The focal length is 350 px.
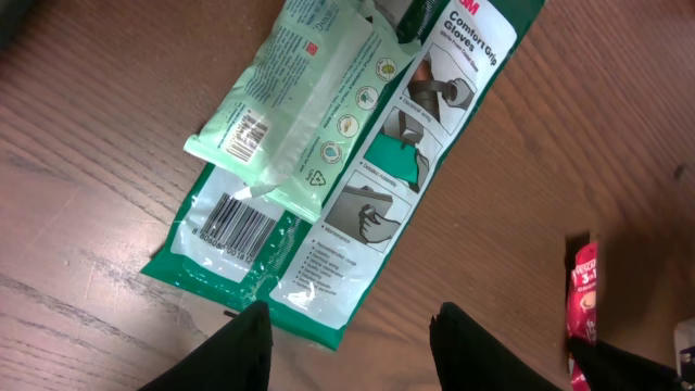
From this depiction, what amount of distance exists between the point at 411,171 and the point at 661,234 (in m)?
0.300

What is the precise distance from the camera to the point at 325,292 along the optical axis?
23.3 cm

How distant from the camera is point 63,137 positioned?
0.619 ft

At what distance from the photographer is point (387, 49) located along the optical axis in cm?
19.3

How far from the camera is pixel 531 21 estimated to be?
252 mm

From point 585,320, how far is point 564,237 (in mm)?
85

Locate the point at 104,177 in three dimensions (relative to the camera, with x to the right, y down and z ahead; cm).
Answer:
(-13.9, -1.0, 19.8)

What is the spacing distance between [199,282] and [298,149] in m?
0.102

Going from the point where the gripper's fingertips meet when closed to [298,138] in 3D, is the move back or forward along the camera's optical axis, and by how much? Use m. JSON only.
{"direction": "forward", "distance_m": 0.097}

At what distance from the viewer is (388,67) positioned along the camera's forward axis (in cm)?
19.3

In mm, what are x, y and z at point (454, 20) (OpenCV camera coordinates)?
(67, -113, 226)

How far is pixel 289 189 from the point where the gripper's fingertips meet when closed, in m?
0.118

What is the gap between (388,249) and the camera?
24.6 centimetres

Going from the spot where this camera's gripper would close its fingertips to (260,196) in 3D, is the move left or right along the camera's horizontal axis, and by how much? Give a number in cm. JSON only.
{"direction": "left", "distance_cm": 5.3}

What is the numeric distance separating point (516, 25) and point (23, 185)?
12.58 inches

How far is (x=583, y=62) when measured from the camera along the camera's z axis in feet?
0.921

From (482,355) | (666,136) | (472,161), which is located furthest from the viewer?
(666,136)

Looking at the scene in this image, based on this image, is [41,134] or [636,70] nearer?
[41,134]

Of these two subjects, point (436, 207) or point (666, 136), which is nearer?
point (436, 207)

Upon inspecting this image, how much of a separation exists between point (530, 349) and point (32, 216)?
1.282 feet

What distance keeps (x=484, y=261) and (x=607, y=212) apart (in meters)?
0.135

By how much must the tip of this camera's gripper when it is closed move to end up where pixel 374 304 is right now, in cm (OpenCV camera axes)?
(1.9, 4.8, 17.1)

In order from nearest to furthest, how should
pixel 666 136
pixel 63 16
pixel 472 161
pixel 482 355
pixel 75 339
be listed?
pixel 482 355 → pixel 63 16 → pixel 75 339 → pixel 472 161 → pixel 666 136

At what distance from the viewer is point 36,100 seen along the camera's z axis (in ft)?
0.598

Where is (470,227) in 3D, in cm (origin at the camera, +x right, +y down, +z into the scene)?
(9.5, 2.5, 27.9)

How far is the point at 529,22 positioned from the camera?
0.251 m

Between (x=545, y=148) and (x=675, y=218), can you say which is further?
(x=675, y=218)
